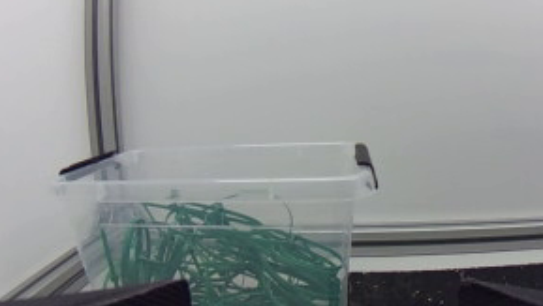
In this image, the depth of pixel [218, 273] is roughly 33 centimetres.
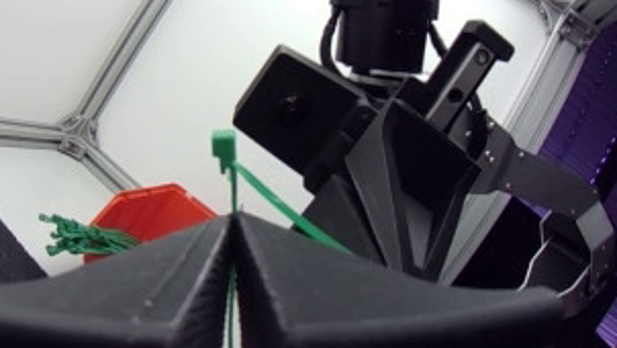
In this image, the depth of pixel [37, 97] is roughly 76 centimetres.
